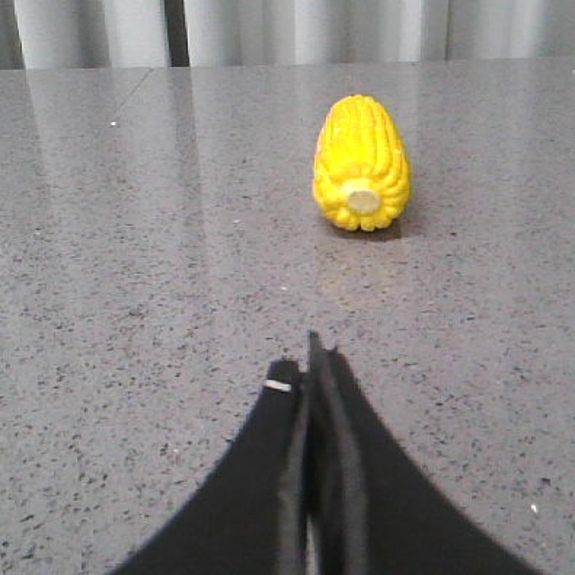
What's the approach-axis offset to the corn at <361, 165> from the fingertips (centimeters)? The corn at <361, 165> is 24.8 centimeters ahead.
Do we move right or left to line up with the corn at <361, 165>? It's right for the corn at <361, 165>.
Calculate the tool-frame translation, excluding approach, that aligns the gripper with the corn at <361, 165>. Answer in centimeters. Move 2.7 centimeters right and 3.1 centimeters down.
